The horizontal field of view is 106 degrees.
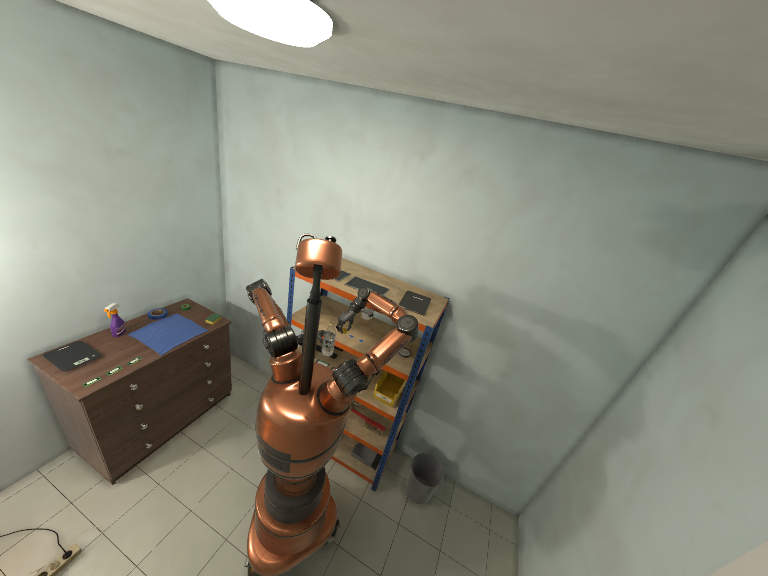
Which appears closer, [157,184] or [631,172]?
[631,172]

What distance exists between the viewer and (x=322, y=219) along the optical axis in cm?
196.9

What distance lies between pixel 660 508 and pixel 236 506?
2.227 meters

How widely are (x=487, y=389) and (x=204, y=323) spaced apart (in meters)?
2.060

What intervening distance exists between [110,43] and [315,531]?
271.8 cm

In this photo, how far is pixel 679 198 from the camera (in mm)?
1211

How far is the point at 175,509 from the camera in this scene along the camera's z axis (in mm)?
1791

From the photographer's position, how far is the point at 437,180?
157.9 cm

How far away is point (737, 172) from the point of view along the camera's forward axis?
111.9 cm

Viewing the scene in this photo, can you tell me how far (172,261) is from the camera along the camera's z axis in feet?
6.952

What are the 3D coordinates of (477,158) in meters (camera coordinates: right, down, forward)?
(0.476, -0.659, 1.464)

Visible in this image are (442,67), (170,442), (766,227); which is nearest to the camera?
(442,67)

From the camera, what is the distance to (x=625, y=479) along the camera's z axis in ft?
4.261

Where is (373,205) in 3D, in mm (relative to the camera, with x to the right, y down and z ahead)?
(-65, -511, 1782)

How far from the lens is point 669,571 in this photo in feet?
3.143

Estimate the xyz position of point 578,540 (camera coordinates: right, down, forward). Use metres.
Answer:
(0.975, 1.266, 1.441)

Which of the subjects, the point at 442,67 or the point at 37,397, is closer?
the point at 442,67

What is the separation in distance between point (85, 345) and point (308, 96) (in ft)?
6.530

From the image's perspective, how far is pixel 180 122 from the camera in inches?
72.35

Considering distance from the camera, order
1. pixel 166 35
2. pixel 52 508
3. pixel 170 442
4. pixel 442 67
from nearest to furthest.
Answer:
1. pixel 442 67
2. pixel 166 35
3. pixel 52 508
4. pixel 170 442

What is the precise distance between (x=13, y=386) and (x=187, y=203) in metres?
1.390

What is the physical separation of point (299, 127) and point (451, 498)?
9.320 feet

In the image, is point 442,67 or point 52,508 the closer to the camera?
point 442,67
